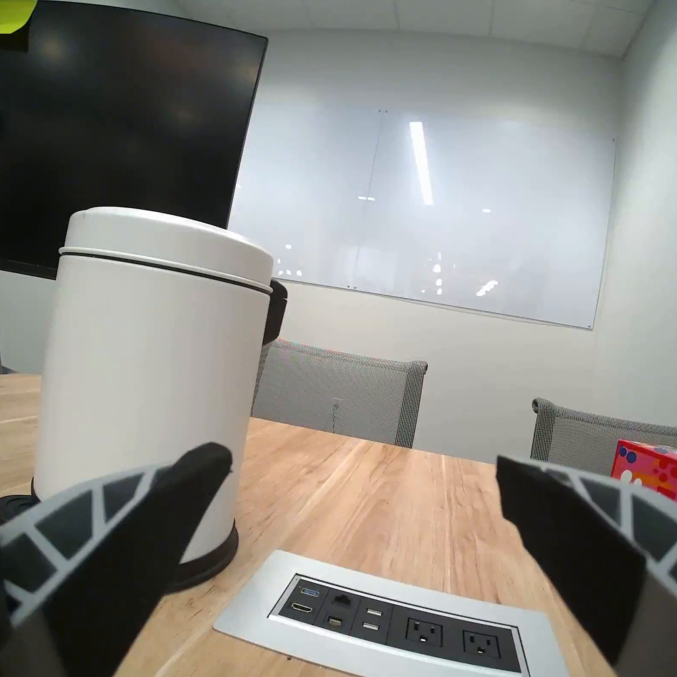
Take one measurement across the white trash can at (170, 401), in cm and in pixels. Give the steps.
Actual size ≈ 15.4 cm
Endpoints: (42, 377), (249, 417)
Size in the image = √((249 − 42)² + (417 − 377)²) = 211 px
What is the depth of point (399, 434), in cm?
97.0
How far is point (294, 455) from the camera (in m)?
0.67
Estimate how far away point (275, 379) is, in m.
1.05
